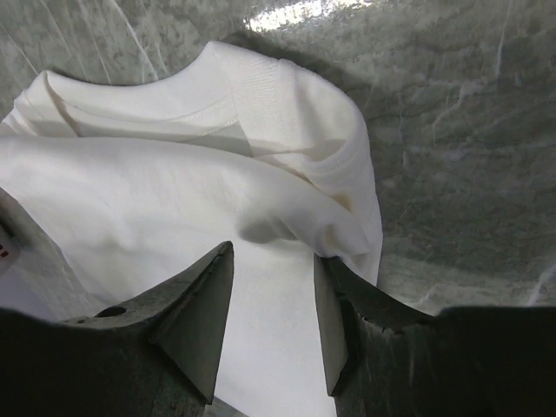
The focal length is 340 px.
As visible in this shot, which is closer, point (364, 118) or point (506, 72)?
point (506, 72)

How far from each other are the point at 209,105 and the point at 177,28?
3.1 centimetres

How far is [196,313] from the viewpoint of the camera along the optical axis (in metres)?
0.091

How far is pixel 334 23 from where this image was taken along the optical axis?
0.337ft

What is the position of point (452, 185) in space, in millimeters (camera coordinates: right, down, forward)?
(55, -7, 113)

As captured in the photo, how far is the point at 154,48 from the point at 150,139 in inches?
1.77

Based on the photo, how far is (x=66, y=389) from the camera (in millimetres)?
44

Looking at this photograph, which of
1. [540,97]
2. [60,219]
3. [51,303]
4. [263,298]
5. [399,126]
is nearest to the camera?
[540,97]

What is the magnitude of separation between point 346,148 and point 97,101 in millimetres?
137

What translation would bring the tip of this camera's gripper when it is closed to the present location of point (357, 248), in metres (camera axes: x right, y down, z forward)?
(0.033, -0.002, -0.019)

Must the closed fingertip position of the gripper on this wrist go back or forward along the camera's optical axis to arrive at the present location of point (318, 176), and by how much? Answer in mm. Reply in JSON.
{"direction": "back", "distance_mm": 26}

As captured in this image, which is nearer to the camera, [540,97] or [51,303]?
[540,97]

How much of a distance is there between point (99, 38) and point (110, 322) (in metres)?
0.147

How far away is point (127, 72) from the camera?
161 mm

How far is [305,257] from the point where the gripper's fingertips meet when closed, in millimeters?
15

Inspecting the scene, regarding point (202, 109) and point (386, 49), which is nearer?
point (386, 49)

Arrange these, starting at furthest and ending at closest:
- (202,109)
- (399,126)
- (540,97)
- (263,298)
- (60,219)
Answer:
(60,219) → (263,298) → (202,109) → (399,126) → (540,97)

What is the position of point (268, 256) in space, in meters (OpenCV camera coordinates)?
(-0.008, 0.023, 0.161)

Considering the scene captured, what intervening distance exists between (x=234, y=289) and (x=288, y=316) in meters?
0.034

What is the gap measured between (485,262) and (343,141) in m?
0.068

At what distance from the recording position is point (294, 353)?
20.0cm

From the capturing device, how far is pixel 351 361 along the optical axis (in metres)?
0.068

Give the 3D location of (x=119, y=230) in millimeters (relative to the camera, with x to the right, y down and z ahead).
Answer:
(-98, 14, 201)

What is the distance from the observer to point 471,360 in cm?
3.1

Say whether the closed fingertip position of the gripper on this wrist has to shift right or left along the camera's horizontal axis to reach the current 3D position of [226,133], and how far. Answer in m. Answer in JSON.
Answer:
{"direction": "left", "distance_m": 0.019}

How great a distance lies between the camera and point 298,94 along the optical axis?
11.4cm

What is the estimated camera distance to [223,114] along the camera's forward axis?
5.47 inches
